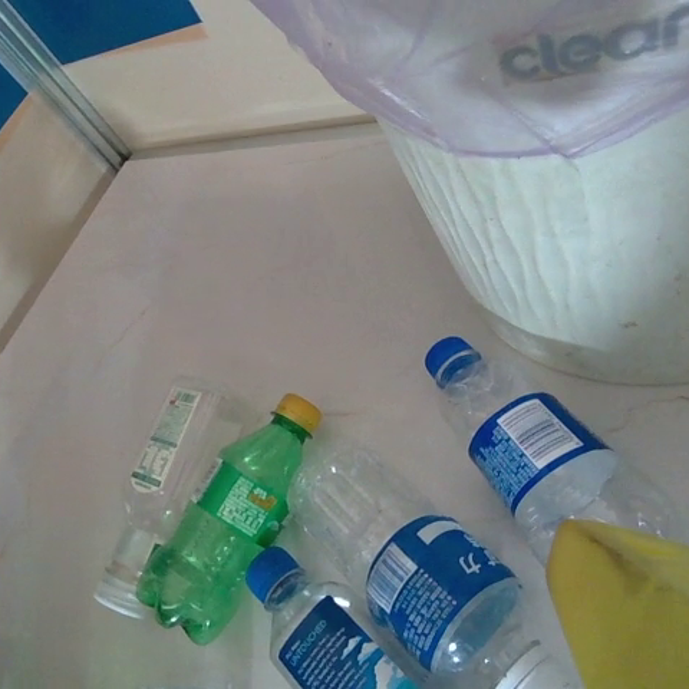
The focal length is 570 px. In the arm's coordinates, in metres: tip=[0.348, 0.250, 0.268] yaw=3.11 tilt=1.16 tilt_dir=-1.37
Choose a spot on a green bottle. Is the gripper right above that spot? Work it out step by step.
Green bottle: at (190, 582)
Going straight down, the gripper lands at: (492, 675)
Error right in the picture: about -0.158 m
Error up in the picture: about 0.054 m
Picture right, in the arm's axes = (cos(yaw), sin(yaw)) = (cos(3.11), sin(3.11)) = (-1.000, 0.032)
Picture up, in the arm's axes = (-sin(yaw), cos(yaw)) = (-0.032, -1.000)
Move = error right * picture right + error up * picture up = -0.158 * (-1.000, 0.032) + 0.054 * (-0.032, -1.000) = (0.156, -0.059) m
New position = tip + move = (0.348, 0.250) + (0.156, -0.059) = (0.504, 0.191) m
Distance to move = sqrt(0.156^2 + (-0.059)^2) = 0.167 m
Lined up (within 0.02 m)? 0.167 >= 0.02, so no
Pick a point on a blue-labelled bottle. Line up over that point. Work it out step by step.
Blue-labelled bottle: at (554, 472)
Going straight down, the gripper lands at: (492, 675)
Error right in the picture: about 0.047 m
Error up in the picture: about 0.079 m
Picture right, in the arm's axes = (cos(yaw), sin(yaw)) = (cos(3.11), sin(3.11)) = (-1.000, 0.032)
Picture up, in the arm's axes = (-sin(yaw), cos(yaw)) = (-0.032, -1.000)
Move = error right * picture right + error up * picture up = 0.047 * (-1.000, 0.032) + 0.079 * (-0.032, -1.000) = (-0.050, -0.077) m
New position = tip + move = (0.348, 0.250) + (-0.050, -0.077) = (0.298, 0.173) m
Distance to move = sqrt((-0.050)^2 + (-0.077)^2) = 0.092 m
Lined up to begin with (within 0.02 m)? 0.092 >= 0.02, so no
